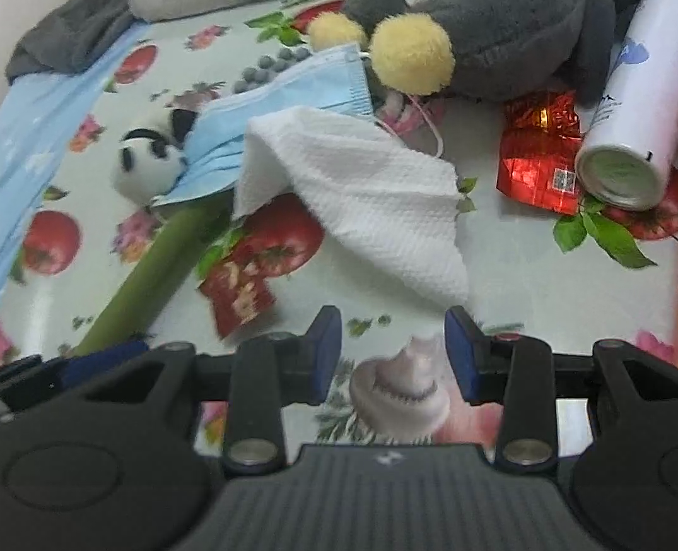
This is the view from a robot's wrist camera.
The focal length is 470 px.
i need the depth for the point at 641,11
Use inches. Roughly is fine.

about 10 in

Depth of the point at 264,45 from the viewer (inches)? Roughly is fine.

about 17 in

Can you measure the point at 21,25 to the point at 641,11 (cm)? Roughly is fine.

about 171 cm

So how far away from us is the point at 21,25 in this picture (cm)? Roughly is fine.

about 115 cm

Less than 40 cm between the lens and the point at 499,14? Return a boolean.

true

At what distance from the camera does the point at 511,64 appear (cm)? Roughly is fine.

about 24 cm

